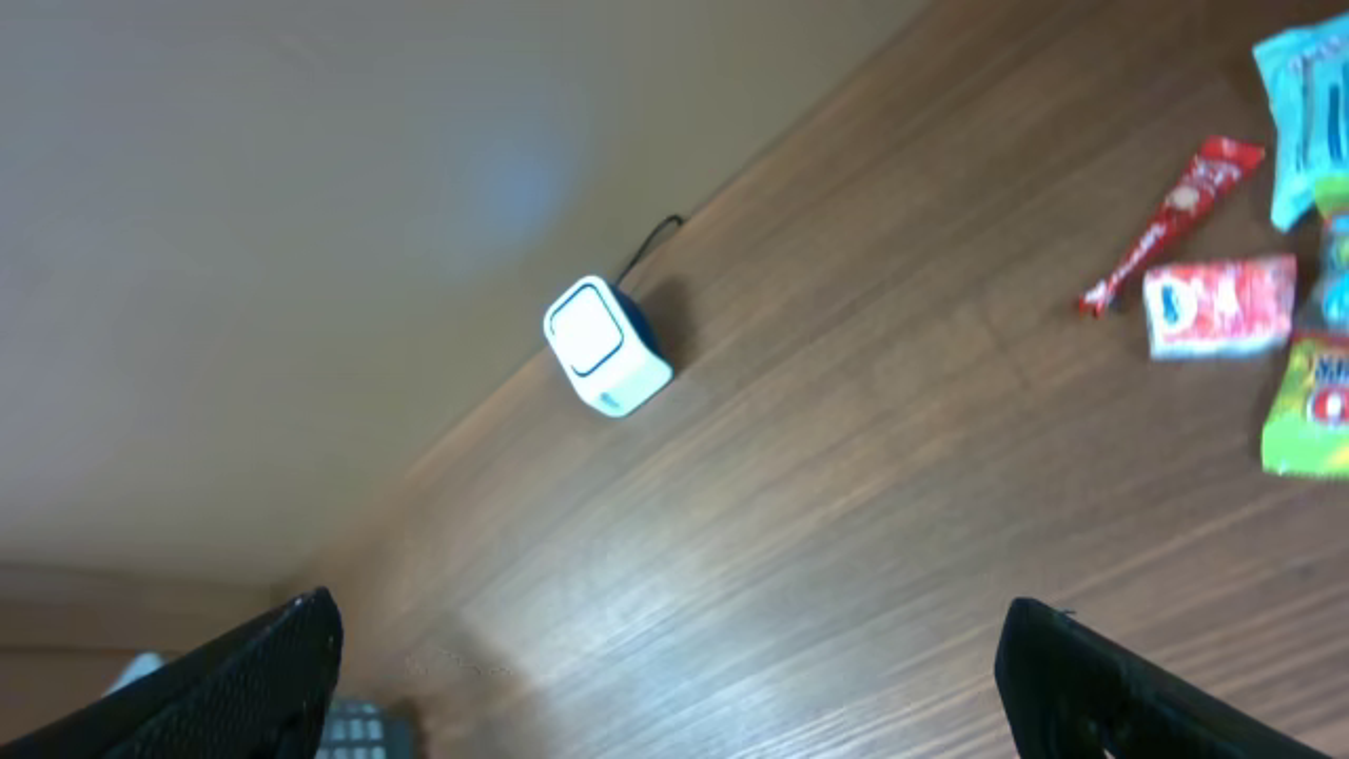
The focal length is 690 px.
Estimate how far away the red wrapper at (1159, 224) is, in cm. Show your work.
True size ≈ 15.2 cm
Endpoints: (1079, 305), (1240, 144)
Size in pixels = √((1240 − 1079)² + (305 − 144)²) = 228 px
Distance = focal length × true size / size in pixels = 690 × 15.2 / 228 = 46.0 cm
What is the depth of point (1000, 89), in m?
0.59
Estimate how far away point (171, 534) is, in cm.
92.9
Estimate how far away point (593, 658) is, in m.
0.66
